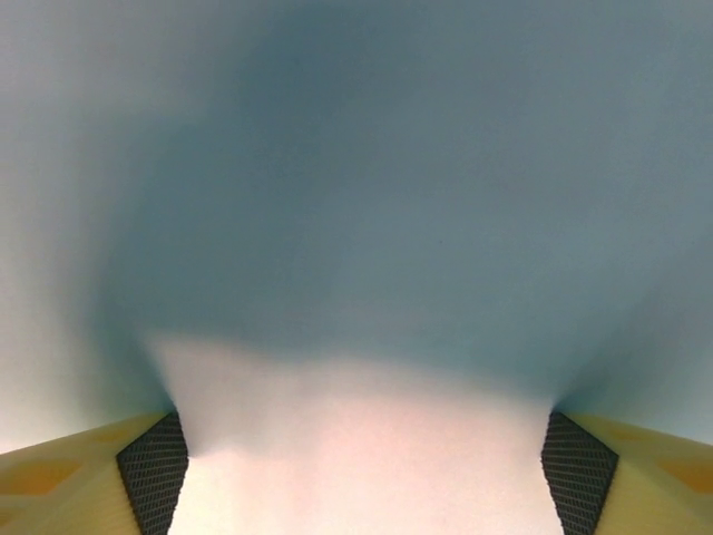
Q1. Can you tell how far the spot at pixel (186, 201) is from the camera?
A1. I'd say 7.1 centimetres.

Q2. Next, the distance between the spot at pixel (382, 64) and the spot at pixel (186, 201).
A2. That's roughly 3.7 centimetres.

Q3. The spot at pixel (223, 230): less than 6 centimetres from camera? Write 1 for yes and 0 for no.
A3. 0

Q4. whats closer to the camera the spot at pixel (368, 425) or the spot at pixel (56, 42)
A4. The spot at pixel (56, 42) is closer.

Q5. Need to know if the spot at pixel (328, 31) is further from the camera than the spot at pixel (244, 506). Write 1 for yes and 0 for no.
A5. 0

Q6. Measure the straight-line distance from the spot at pixel (244, 506) to the spot at pixel (56, 42).
A6. About 9.8 centimetres.

